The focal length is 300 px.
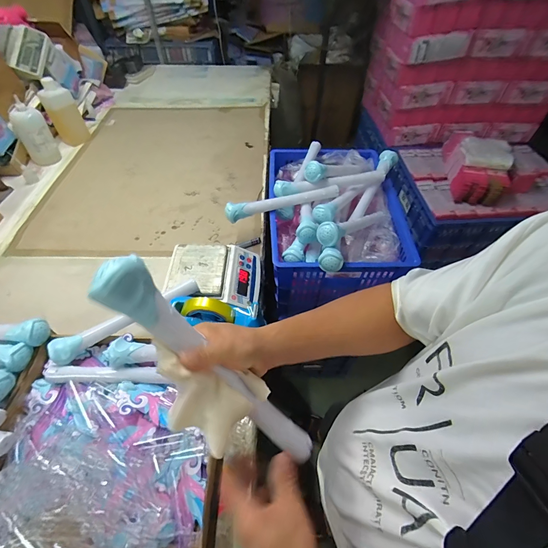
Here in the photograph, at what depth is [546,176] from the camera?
1.553 metres

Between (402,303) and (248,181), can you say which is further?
(248,181)

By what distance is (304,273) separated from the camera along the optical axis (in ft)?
2.399

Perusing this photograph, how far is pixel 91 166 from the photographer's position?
1094mm

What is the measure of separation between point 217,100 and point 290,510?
152.7 centimetres

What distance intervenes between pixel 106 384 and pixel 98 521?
0.693 feet

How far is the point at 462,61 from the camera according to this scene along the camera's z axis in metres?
1.455

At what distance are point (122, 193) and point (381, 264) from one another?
32.68 inches

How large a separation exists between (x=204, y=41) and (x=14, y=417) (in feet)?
5.930

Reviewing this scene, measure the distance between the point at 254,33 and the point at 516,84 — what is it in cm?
157.0

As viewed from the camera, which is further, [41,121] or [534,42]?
[534,42]

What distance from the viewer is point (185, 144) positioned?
46.01 inches

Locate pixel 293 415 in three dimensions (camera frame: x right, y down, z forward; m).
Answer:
(0.078, 0.571, 1.200)

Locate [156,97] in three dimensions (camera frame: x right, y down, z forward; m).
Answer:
(-0.571, -0.857, 1.442)

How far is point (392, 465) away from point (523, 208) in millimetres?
1624

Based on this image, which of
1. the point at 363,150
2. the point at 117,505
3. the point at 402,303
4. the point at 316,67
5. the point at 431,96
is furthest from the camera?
the point at 316,67

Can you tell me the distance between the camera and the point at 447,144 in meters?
1.705

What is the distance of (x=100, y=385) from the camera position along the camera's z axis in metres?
0.569

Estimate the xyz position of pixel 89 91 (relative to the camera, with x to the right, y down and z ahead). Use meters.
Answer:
(-0.792, -0.781, 1.273)

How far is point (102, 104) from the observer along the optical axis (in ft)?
4.387

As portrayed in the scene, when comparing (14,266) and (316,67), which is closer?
(14,266)

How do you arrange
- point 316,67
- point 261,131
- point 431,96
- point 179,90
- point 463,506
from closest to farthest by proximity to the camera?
point 463,506
point 261,131
point 179,90
point 431,96
point 316,67

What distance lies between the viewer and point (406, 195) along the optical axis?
161.7 centimetres
